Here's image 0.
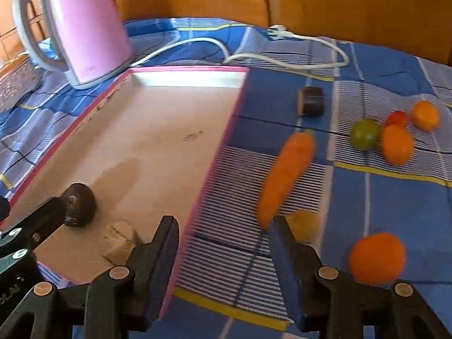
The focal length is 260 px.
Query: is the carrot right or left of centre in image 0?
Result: right
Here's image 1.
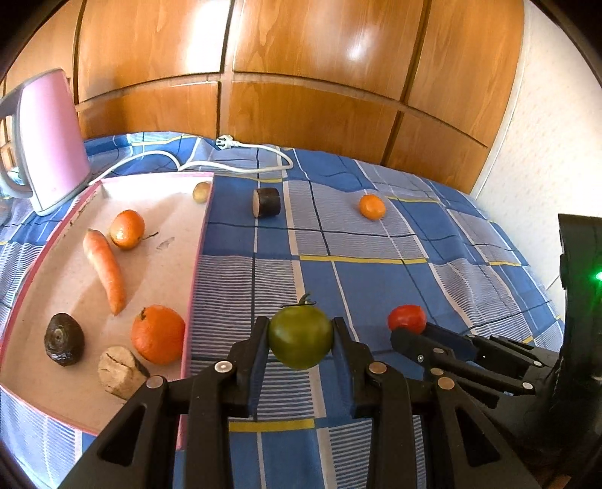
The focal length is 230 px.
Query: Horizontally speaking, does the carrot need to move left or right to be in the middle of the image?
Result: right
